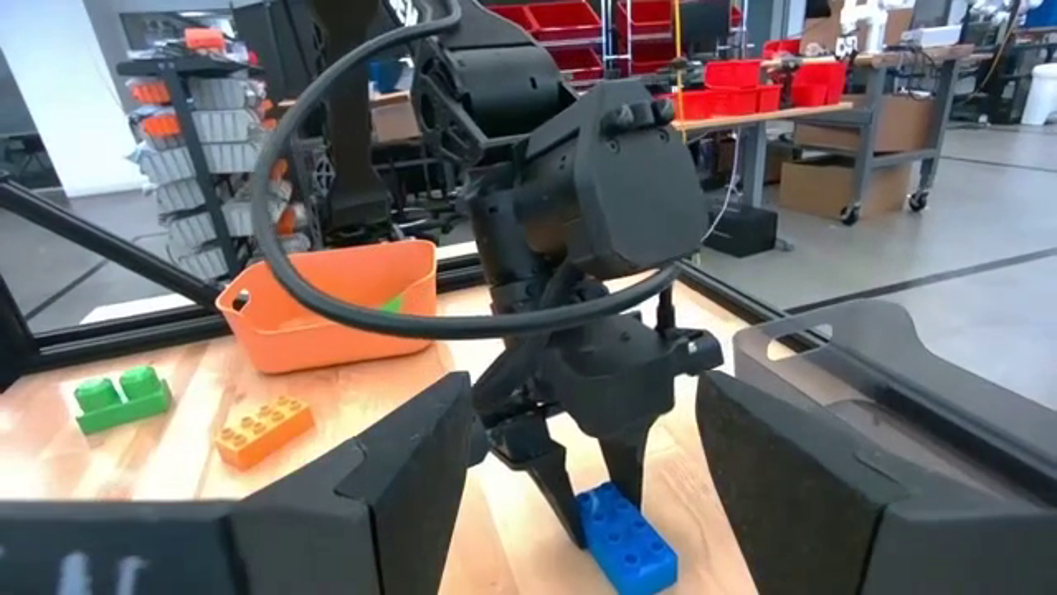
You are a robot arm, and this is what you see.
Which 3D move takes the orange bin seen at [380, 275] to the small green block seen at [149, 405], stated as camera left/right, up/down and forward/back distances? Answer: 17.0 cm left, then 11.9 cm down, then 11.4 cm back
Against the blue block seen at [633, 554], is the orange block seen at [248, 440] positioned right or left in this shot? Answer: left
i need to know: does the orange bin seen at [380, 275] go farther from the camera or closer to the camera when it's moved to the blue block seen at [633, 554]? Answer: closer
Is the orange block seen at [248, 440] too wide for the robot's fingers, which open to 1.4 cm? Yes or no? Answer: yes
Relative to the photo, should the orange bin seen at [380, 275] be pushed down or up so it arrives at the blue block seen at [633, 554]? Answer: down
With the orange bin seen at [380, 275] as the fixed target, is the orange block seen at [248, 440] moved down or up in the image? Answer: up
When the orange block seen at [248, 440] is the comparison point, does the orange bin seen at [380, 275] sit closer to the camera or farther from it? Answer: farther
